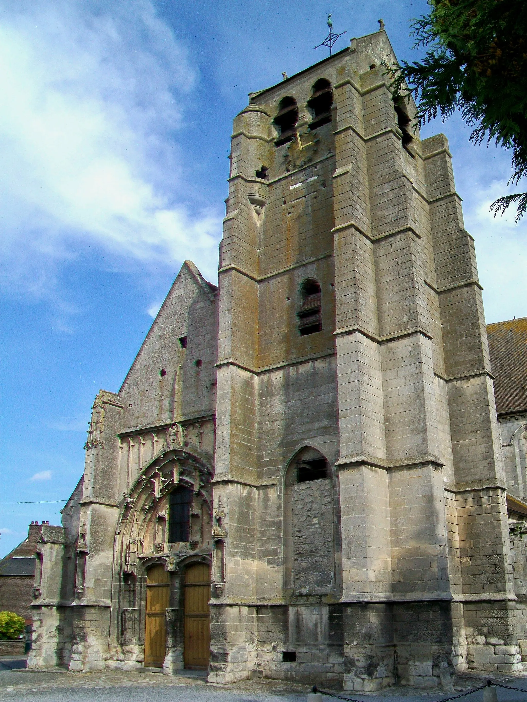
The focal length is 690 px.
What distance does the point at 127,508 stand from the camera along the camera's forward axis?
17422 millimetres

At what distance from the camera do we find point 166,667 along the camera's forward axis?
15.1 metres

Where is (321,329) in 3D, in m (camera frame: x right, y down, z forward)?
(1.32, -0.49, 15.80)

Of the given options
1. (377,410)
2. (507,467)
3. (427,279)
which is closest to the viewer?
(377,410)

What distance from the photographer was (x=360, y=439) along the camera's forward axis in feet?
43.5

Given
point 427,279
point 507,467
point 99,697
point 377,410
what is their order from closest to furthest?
point 99,697
point 377,410
point 427,279
point 507,467

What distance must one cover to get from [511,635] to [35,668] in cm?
1097

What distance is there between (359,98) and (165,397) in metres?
8.96

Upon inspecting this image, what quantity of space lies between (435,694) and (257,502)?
5353mm

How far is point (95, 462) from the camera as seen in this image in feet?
57.9

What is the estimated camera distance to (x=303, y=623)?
45.0 feet

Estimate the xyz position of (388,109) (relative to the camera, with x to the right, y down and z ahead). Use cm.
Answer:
(299, -580, 1664)

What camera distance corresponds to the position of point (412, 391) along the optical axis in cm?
1387

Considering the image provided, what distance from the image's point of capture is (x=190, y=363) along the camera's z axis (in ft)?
58.6

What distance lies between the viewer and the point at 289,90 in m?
19.3

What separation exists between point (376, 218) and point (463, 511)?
684 centimetres

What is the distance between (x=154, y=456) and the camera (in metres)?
17.4

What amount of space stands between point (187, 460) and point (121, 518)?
2.39 metres

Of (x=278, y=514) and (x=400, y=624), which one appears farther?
(x=278, y=514)

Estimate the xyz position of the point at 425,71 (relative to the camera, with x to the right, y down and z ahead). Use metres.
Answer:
(1.52, -2.62, 6.50)

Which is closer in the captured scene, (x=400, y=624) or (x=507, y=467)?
(x=400, y=624)

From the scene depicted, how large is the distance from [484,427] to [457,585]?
3.50 metres

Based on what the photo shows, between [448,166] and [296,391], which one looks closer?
[296,391]
